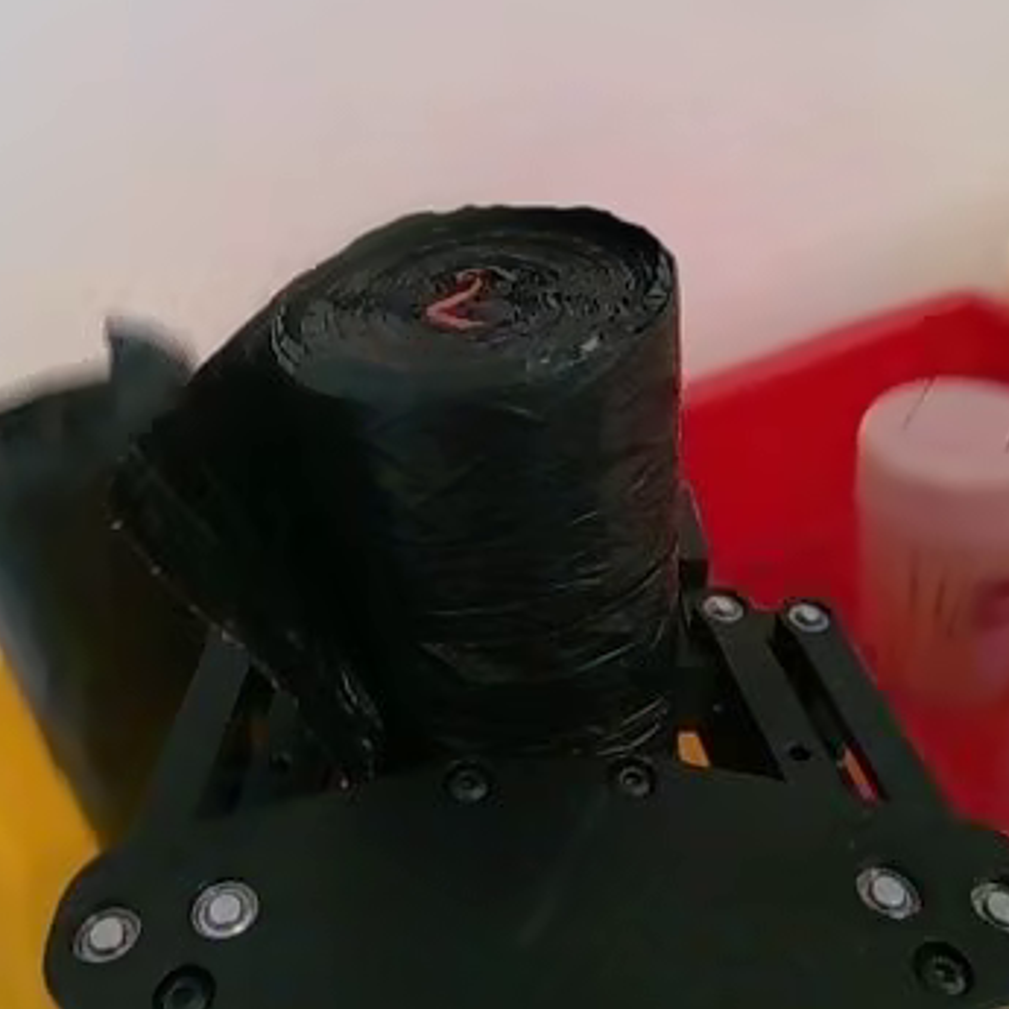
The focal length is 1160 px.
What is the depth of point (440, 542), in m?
0.114
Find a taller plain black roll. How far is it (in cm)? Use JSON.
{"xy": [460, 562], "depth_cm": 11.5}
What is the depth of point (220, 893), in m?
0.107
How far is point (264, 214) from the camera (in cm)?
35.3
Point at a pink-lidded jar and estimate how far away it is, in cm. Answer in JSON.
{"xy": [960, 454], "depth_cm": 26.7}
